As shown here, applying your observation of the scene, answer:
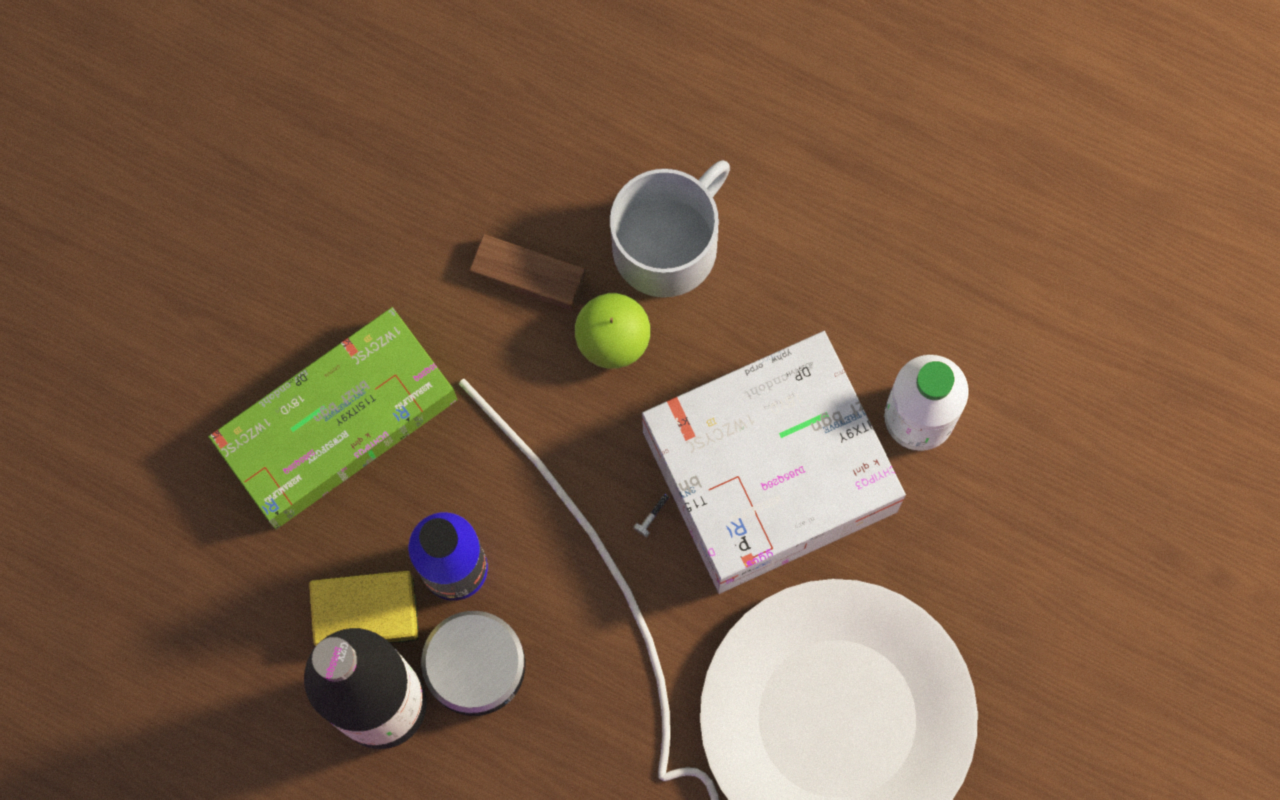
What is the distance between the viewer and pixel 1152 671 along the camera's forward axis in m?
2.041

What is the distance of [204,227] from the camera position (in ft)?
7.026

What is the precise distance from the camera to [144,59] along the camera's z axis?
2.179m

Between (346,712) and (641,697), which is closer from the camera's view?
(346,712)

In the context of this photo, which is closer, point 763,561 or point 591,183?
point 763,561

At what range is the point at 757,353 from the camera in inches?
83.01

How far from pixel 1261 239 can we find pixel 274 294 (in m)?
0.865

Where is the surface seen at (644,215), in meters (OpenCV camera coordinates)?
(0.004, -0.162, 2.135)

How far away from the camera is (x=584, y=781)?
202.5cm

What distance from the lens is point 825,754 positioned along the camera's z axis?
6.640 ft

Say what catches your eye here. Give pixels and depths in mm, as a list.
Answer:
- bottle [925, 402]: 1979 mm
- box [772, 461]: 2006 mm

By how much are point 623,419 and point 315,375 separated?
26.6cm

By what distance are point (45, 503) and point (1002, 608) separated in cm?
82.2

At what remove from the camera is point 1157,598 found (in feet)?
6.741

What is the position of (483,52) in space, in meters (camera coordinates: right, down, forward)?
(-0.140, -0.311, 2.176)

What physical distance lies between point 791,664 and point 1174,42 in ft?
2.156

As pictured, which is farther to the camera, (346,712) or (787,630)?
(787,630)

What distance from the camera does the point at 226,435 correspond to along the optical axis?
2056 millimetres
